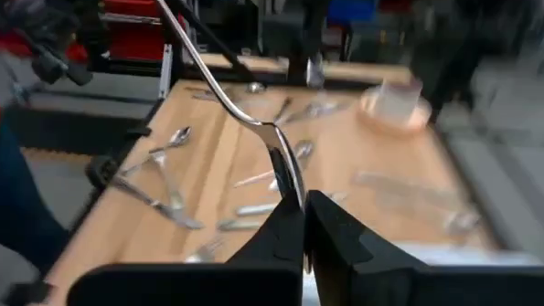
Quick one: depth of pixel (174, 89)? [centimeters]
85.7 centimeters.
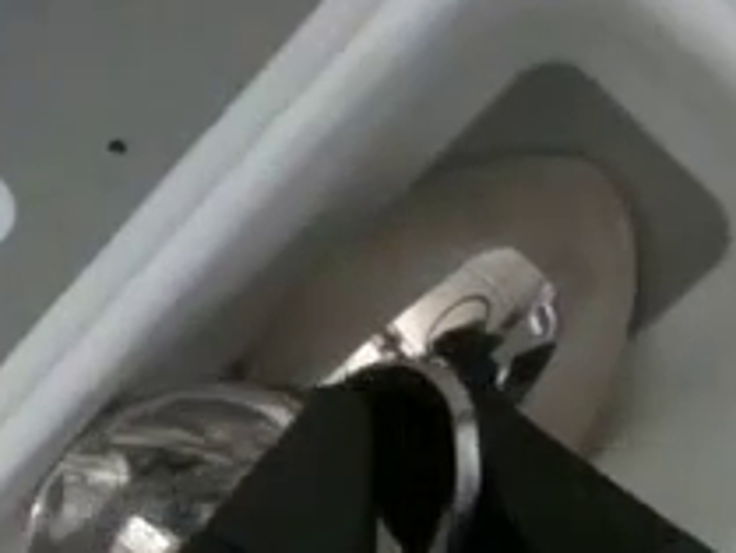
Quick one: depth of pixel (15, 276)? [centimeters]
16.5 centimeters.
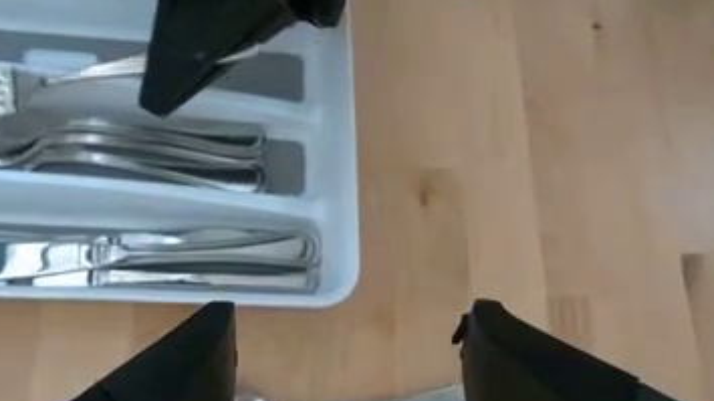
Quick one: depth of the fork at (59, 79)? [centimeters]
32.9 centimeters.
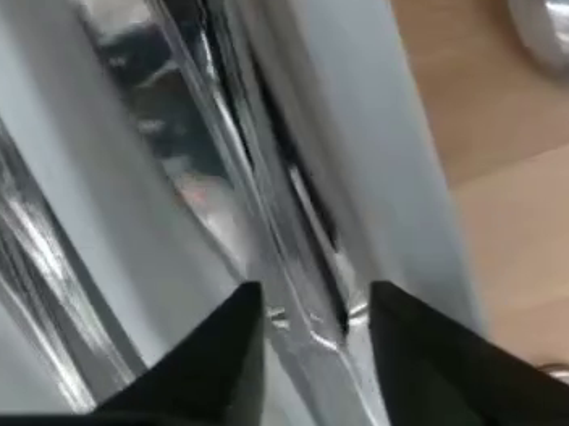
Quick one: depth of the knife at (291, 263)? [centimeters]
13.4 centimeters.
